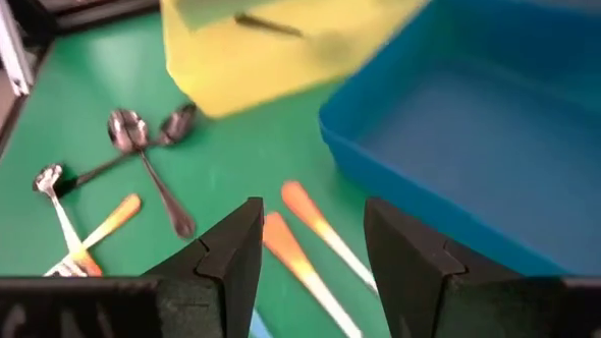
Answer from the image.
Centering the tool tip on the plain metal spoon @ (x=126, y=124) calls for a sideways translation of one hundred sixty-four millimetres left.
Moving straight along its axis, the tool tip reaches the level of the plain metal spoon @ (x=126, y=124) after two hundred twenty-seven millimetres.
